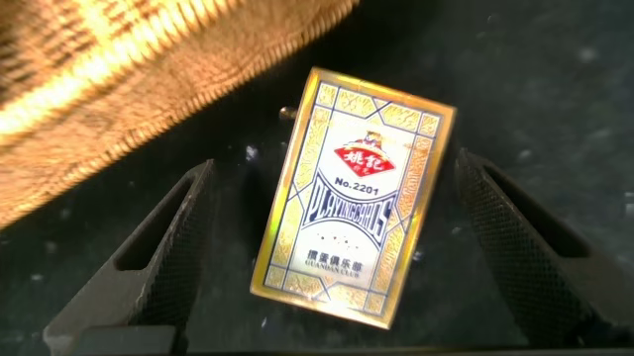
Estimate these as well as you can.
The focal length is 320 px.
length of the card box: 92 mm.
the card box span across: 59 mm.
depth reading for the card box: 125 mm.
